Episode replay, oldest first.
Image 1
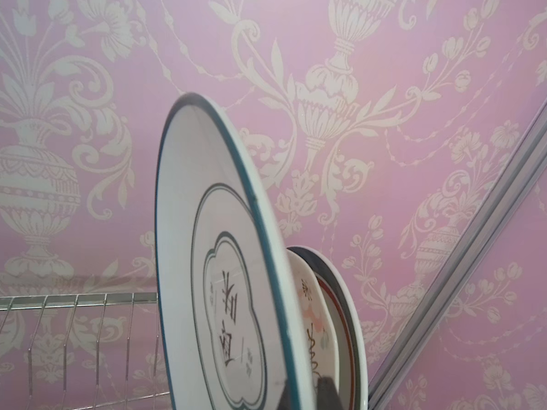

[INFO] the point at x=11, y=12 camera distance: 0.28 m
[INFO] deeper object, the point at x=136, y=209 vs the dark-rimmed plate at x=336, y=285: the point at x=136, y=209
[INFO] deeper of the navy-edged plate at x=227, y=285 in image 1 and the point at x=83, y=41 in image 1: the point at x=83, y=41 in image 1
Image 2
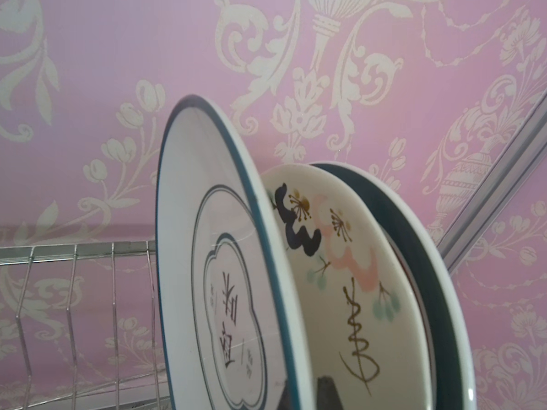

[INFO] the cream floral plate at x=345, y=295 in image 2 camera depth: 0.13 m
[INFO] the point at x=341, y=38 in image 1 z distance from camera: 0.33 m
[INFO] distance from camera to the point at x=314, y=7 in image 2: 0.26 m
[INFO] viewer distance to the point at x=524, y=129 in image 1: 0.42 m
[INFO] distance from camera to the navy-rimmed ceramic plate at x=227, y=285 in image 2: 0.16 m
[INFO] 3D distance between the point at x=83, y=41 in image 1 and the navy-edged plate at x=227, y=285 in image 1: 0.26 m
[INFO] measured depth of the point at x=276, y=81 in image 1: 0.34 m
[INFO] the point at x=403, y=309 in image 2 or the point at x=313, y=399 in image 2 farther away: the point at x=403, y=309 in image 2
